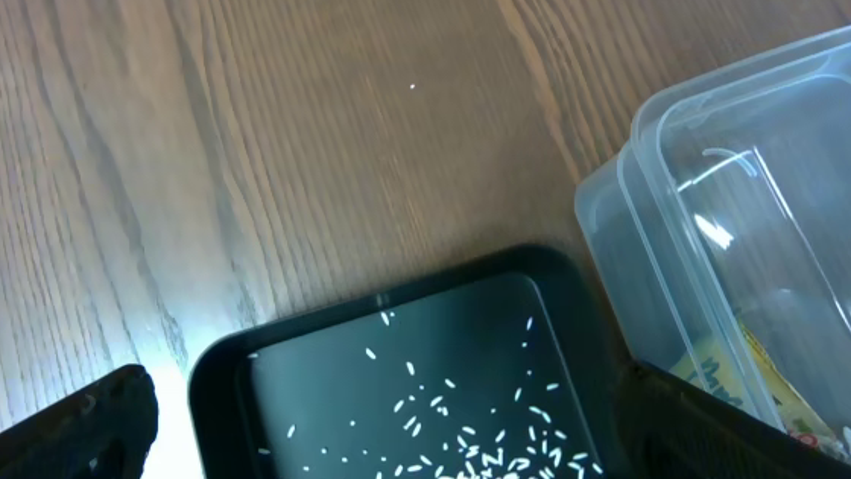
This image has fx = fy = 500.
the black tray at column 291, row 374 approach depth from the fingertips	12 cm.
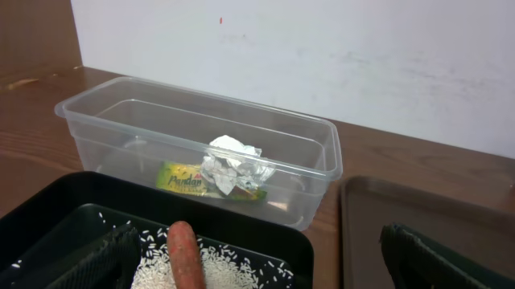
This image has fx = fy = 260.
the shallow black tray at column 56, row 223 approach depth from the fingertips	14 cm.
